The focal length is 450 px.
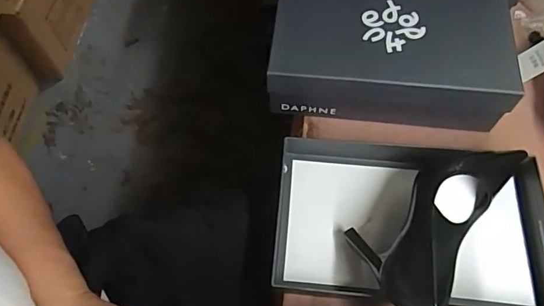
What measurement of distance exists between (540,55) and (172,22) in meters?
1.273

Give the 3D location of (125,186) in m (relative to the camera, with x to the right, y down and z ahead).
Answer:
(-0.442, 0.099, 1.347)

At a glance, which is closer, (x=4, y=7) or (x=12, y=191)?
(x=12, y=191)

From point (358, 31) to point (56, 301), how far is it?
450 millimetres

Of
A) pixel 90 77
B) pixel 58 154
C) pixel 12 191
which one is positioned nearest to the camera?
pixel 12 191

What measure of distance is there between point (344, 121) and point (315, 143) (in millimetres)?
75

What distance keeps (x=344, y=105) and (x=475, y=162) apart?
0.558 feet

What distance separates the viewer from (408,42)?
564mm

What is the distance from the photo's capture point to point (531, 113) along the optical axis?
620mm

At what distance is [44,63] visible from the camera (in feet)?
4.461

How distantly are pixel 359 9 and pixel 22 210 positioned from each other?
452 mm

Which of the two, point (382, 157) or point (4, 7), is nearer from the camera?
point (382, 157)

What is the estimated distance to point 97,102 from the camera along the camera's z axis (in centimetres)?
142.6

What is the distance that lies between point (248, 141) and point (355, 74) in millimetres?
940

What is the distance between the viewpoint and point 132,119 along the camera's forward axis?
1.404m

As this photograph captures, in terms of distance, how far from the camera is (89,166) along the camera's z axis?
4.426 feet

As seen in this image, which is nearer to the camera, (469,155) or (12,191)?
(12,191)

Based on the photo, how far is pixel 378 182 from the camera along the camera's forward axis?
574 mm

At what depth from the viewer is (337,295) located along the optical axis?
0.508 m

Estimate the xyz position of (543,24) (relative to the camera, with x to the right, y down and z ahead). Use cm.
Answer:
(40.5, -19.2, 67.8)

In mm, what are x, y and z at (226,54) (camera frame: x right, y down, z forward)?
(-164, -357, 1608)

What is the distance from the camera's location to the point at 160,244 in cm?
53.6

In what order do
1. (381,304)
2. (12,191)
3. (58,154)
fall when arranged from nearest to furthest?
(12,191), (381,304), (58,154)
